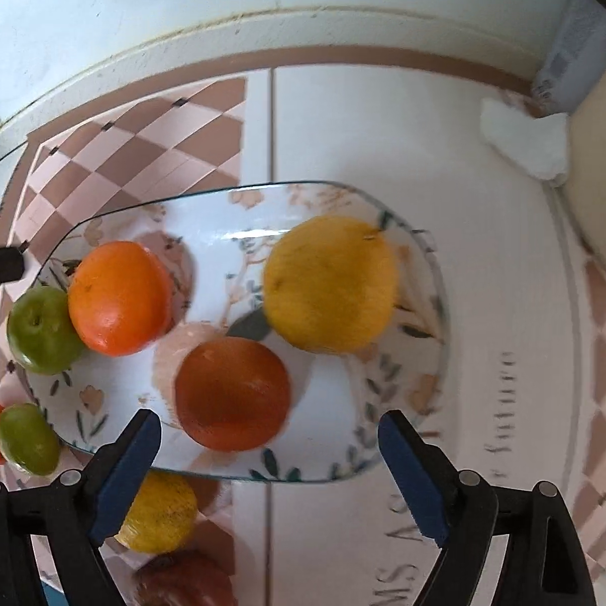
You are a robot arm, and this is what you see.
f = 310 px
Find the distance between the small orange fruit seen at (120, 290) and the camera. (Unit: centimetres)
14.1 centimetres

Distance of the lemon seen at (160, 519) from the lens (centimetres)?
13.2 centimetres

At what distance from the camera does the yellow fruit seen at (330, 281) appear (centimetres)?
11.1 centimetres

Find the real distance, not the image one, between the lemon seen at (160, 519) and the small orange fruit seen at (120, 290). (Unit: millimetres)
119 millimetres

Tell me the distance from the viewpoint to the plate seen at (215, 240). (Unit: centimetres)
18.2 centimetres

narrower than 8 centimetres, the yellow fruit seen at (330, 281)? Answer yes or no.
yes

